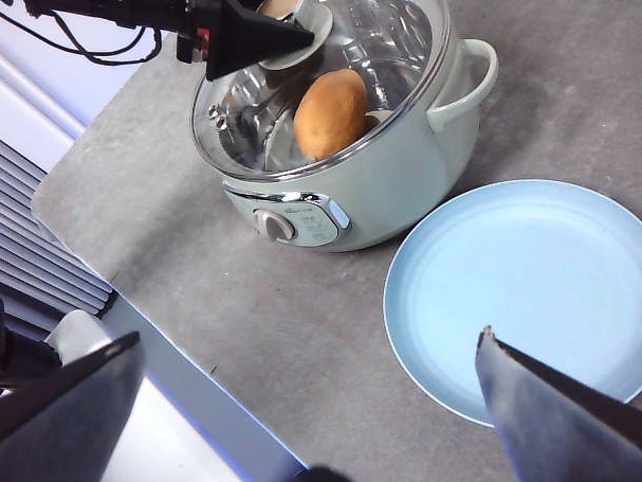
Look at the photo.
is the gripper right of the potato
Return a boolean.

False

wrist view, how much up or down to line the jaws with the potato?

About 1.3 in up.

If we only count the gripper's forward direction, how far is the potato from the fingertips?

Looks like 12.8 in.

